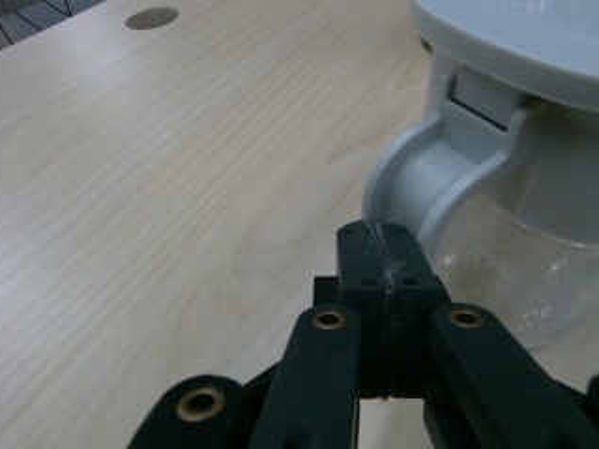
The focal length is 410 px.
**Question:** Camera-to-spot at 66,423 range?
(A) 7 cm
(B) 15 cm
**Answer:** B

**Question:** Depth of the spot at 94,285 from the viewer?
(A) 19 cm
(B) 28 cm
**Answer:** A

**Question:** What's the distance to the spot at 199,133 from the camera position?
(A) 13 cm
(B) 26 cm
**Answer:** B

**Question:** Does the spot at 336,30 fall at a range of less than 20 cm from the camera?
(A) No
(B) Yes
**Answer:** A

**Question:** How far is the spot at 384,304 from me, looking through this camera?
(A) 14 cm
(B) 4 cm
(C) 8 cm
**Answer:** C

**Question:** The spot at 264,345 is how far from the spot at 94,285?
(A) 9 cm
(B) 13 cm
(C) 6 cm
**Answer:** A

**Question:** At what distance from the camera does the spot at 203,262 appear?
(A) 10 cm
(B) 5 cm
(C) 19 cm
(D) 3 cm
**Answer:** C

